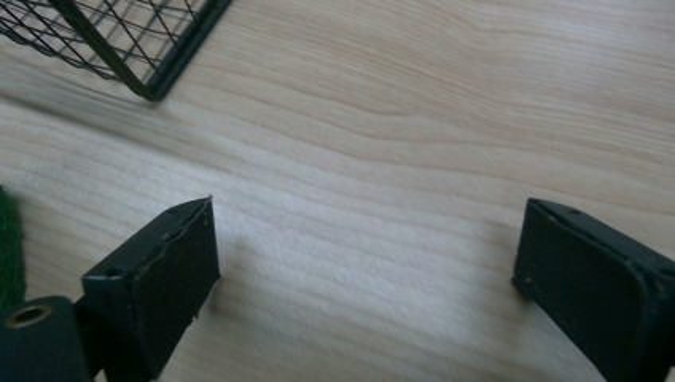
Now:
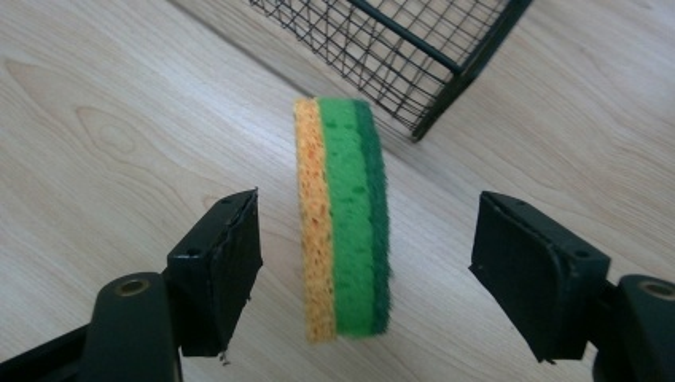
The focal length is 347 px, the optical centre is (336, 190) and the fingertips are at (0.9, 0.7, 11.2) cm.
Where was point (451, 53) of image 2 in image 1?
out of view
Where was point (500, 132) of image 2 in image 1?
[296, 57]
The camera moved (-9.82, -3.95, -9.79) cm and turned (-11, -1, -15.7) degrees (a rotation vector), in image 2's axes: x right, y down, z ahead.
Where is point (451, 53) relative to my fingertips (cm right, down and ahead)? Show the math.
Match in image 1: out of view, so can't triangulate
Depth ≈ 22.4 cm
Right of the camera = (x − centre x) × depth / focal length = (451 − 336) × 22.4 / 347 = 7.4 cm
Down from the camera = (y − centre y) × depth / focal length = (53 − 190) × 22.4 / 347 = -8.8 cm
From the fingertips = (right, down, depth) − fingertips = (7.4, -8.8, 22.4) − (0.9, 0.7, 11.2) = (6.5, -9.5, 11.2) cm
Between the fingers? no
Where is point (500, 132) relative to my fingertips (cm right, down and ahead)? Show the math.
Match in image 1: (296, 57)
Lens distortion: small
Without the rotation = (296, 57) rotated by (11, 1, 15.7) degrees = (349, -32)
Parallax in y = -32 − 132 = -164 px
Pixels from centre = -32 − 190 = -222 px
Depth = (focal length × move down − pixels from centre × move ahead) / parallax = (347 × (-3.95) − (-222) × (-9.79)) / (-164) = (-1370.65 − 2173.38) / (-164) = -3544.03 / (-164) = 21.6 cm
Right of the camera = (x − centre x) × depth / focal length = (500 − 336) × 21.6 / 347 = 10.2 cm
Down from the camera = (y − centre y) × depth / focal length = (132 − 190) × 21.6 / 347 = -3.6 cm
From the fingertips = (right, down, depth) − fingertips = (10.2, -3.6, 21.6) − (0.9, 0.7, 11.2) = (9.3, -4.3, 10.4) cm
Between the fingers? no
